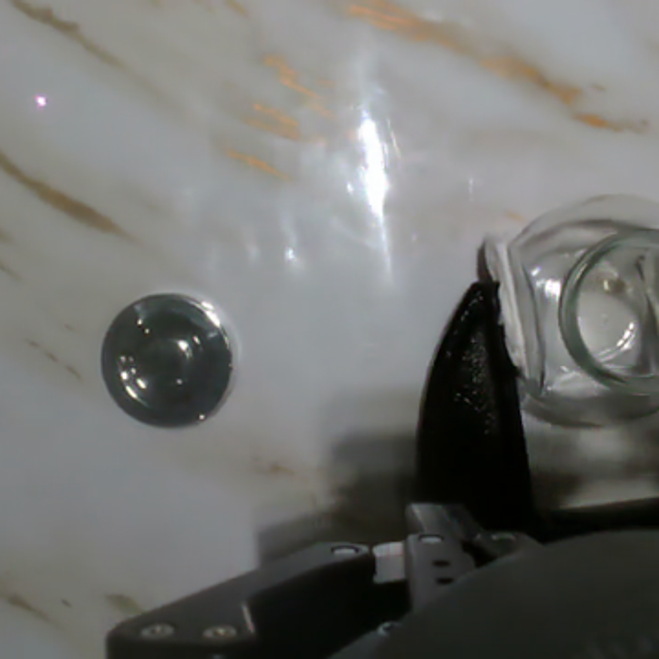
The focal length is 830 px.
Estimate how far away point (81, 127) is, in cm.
34.1
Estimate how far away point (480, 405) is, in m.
0.319
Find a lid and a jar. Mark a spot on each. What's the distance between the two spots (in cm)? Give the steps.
Lid: pixel (167, 359), depth ≈ 34.1 cm
Jar: pixel (626, 313), depth ≈ 32.9 cm
Difference in the image plane ≈ 18.5 cm
Depth difference = 34.1 − 32.9 = 1.2 cm
Straight-line distance = √(difference in the image plane² + depth difference²) = √(18.5² + 1.2²) = 18.5 cm
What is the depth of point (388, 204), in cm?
33.3
